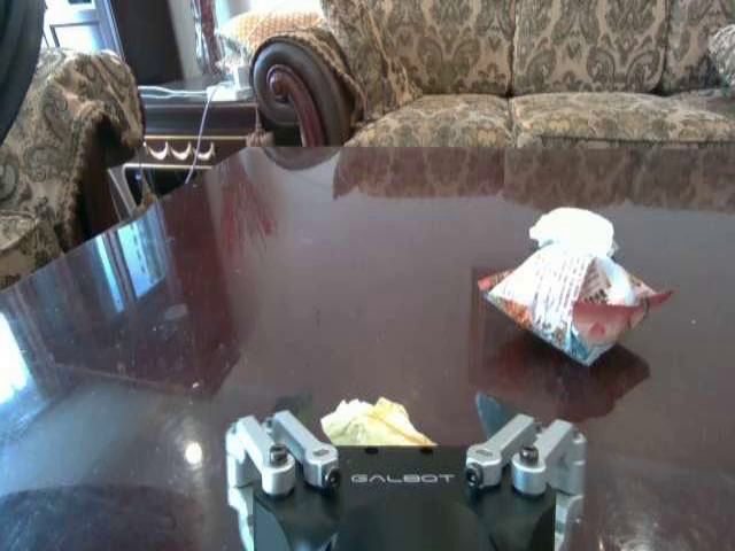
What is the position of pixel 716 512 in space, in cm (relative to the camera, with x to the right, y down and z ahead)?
(17.9, 9.2, 19.7)

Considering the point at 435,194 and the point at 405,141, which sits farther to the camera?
the point at 405,141

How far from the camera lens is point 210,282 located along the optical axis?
16.10 inches

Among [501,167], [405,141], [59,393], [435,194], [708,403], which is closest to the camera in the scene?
[708,403]

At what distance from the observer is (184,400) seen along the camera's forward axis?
280mm

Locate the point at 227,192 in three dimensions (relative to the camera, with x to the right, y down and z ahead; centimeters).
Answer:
(-25.0, -11.2, 63.3)

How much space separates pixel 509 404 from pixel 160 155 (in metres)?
1.716

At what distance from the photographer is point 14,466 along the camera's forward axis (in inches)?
9.60

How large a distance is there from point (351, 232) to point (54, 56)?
932 mm

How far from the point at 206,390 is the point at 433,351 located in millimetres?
180

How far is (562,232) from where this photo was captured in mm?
383

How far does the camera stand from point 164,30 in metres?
2.167

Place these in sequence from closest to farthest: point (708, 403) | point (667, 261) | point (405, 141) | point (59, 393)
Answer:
1. point (708, 403)
2. point (59, 393)
3. point (667, 261)
4. point (405, 141)

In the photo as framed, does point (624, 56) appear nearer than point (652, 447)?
No

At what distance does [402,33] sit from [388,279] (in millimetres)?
1451

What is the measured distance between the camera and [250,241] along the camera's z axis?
0.482 meters

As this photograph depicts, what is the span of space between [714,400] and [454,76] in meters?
1.519

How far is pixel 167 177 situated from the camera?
5.306 feet

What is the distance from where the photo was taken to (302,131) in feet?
4.182

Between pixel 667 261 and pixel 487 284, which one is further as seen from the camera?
pixel 667 261

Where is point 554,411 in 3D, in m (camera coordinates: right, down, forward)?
(0.121, 0.067, 0.252)

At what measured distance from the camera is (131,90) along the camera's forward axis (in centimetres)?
99.2

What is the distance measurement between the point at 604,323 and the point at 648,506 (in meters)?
0.090
